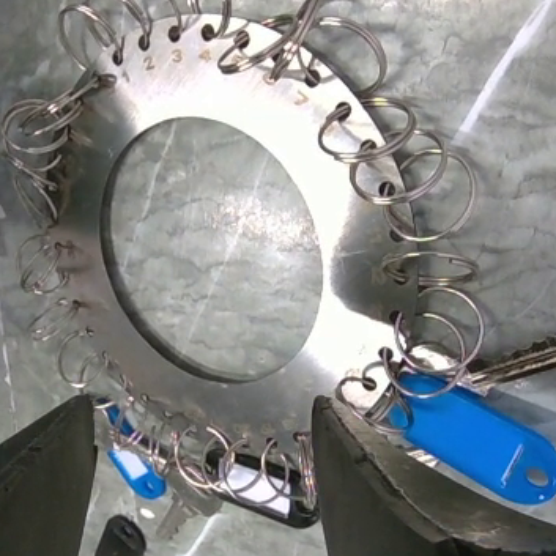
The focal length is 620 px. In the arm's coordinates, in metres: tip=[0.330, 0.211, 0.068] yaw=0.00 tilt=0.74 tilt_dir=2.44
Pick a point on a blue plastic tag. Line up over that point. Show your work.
Blue plastic tag: at (496, 451)
Where the gripper would land: (309, 333)
Offset right in the picture: about 0.059 m
Offset up in the picture: about -0.017 m
Picture right, in the arm's axes = (cos(yaw), sin(yaw)) = (cos(0.00), sin(0.00)) = (1.000, 0.000)
Picture up, in the arm's axes = (-sin(yaw), cos(yaw)) = (0.000, 1.000)
Move = offset right * picture right + offset up * picture up = 0.059 * (1.000, 0.000) + (-0.017) * (0.000, 1.000) = (0.059, -0.017) m
Target = tip + move = (0.330, 0.211) + (0.059, -0.017) = (0.389, 0.194) m
Distance to move = sqrt(0.059^2 + (-0.017)^2) = 0.061 m
Already lined up (within 0.02 m)? 0.061 >= 0.02, so no
